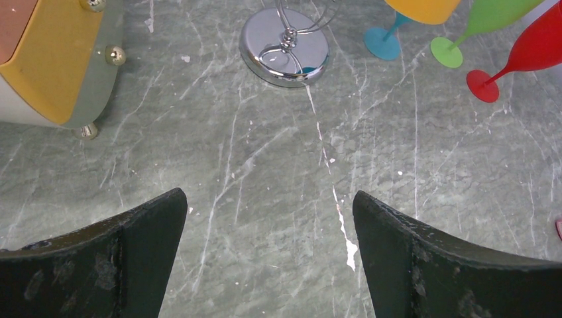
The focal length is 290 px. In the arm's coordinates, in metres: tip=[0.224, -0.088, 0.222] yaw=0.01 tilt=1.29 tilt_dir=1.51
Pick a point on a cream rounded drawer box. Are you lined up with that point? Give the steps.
Cream rounded drawer box: pixel (61, 34)
Spot straight below the gripper: (229, 241)
Error right in the picture: about -0.162 m
Error up in the picture: about 0.140 m
Picture right, in the arm's axes = (cos(yaw), sin(yaw)) = (cos(0.01), sin(0.01)) = (1.000, 0.010)
Picture up, in the arm's axes = (-sin(yaw), cos(yaw)) = (-0.010, 1.000)
Move = error right * picture right + error up * picture up = -0.162 * (1.000, 0.010) + 0.140 * (-0.010, 1.000) = (-0.163, 0.138) m
New position = tip + move = (0.224, -0.088) + (-0.163, 0.138) = (0.061, 0.050) m
Length of the move = sqrt((-0.163)^2 + 0.138^2) = 0.214 m
Lined up (within 0.02 m)? 0.214 >= 0.02, so no
